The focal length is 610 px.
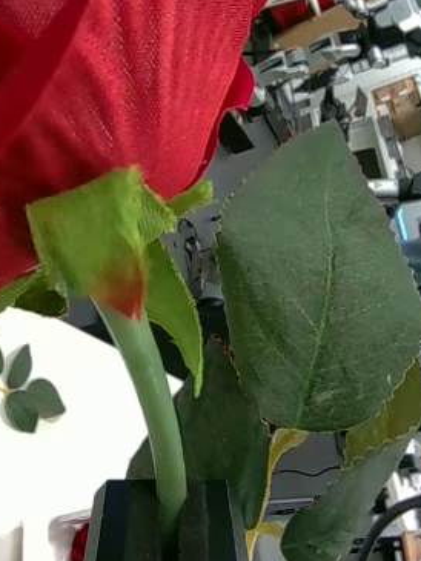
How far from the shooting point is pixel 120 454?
0.82 m

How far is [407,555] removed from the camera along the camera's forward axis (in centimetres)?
254.6

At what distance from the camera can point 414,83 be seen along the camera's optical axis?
6319 mm

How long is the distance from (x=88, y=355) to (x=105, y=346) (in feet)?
0.16

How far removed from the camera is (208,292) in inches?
94.23

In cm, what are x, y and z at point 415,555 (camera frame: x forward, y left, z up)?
(260.3, -80.7, -107.9)

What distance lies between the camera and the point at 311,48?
3.79 m

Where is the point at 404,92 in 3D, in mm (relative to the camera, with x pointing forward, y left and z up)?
(6426, -2099, 2029)

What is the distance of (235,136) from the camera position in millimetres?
4040

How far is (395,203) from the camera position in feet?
7.39

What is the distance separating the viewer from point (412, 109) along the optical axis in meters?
6.43

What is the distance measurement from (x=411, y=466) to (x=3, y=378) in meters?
2.39

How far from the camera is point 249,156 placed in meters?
4.67

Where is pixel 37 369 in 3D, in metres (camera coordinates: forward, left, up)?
(0.707, 0.201, -0.102)

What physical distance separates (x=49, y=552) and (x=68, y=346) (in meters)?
0.23
